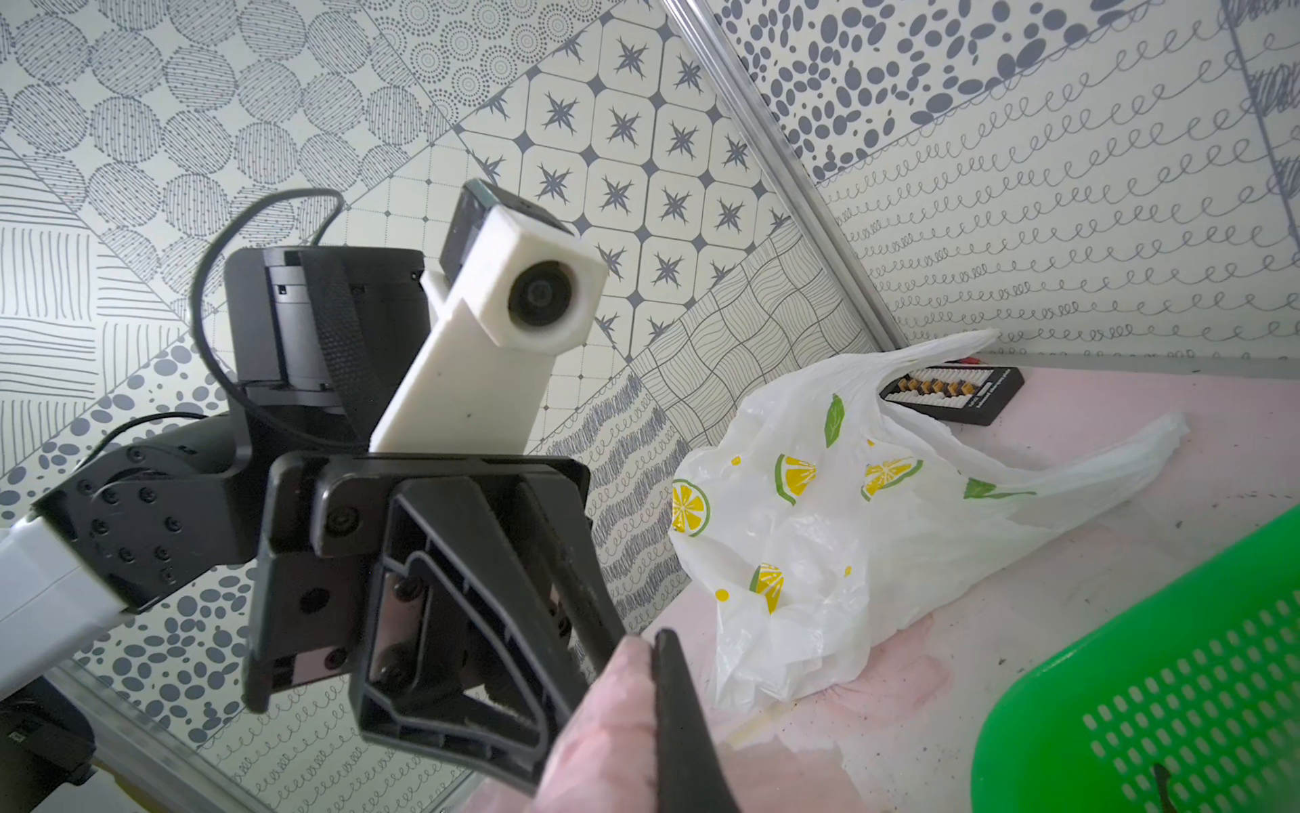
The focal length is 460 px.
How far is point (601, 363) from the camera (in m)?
0.603
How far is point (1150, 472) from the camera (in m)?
0.332
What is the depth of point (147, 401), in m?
0.489
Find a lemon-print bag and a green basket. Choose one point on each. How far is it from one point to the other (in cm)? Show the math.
Lemon-print bag: pixel (841, 517), depth ≈ 42.7 cm
Green basket: pixel (1153, 721), depth ≈ 19.9 cm
Difference across the image ≈ 4.6 cm
Depth difference = 42.7 - 19.9 = 22.8 cm
Distance = √(difference across the image² + depth difference²) = √(4.6² + 22.8²) = 23.3 cm
